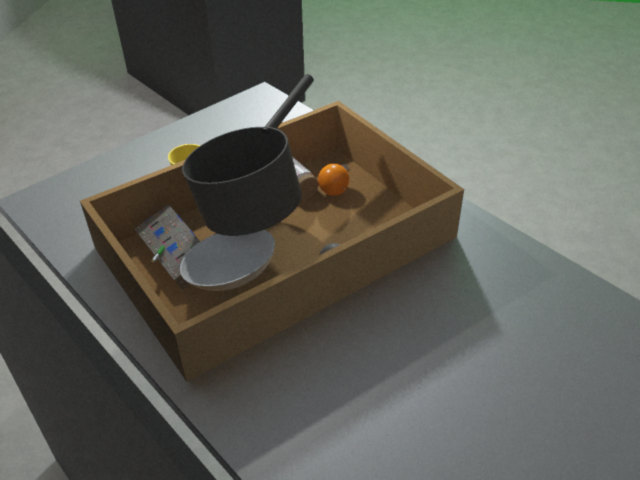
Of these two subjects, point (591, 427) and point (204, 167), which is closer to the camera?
point (591, 427)

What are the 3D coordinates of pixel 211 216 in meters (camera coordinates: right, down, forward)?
(-0.196, -0.042, 1.246)

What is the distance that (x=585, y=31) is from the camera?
13.377ft

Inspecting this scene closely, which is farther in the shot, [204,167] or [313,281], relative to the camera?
[204,167]

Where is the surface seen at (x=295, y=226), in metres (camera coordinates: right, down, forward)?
(-0.050, -0.027, 1.405)

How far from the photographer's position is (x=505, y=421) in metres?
1.061

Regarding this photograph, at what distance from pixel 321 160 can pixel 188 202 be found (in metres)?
0.327

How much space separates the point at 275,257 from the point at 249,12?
1985 millimetres

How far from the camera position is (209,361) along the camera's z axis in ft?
3.715

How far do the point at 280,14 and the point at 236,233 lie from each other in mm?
2154

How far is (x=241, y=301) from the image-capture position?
109.6cm

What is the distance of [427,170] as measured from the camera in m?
1.347

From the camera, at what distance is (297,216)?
1429 millimetres

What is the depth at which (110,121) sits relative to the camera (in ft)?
11.283

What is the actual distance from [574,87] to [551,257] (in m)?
2.575

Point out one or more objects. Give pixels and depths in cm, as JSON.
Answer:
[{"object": "box", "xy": [169, 237], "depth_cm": 131.8}]

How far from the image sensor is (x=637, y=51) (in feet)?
12.734

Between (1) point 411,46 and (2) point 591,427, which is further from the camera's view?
(1) point 411,46
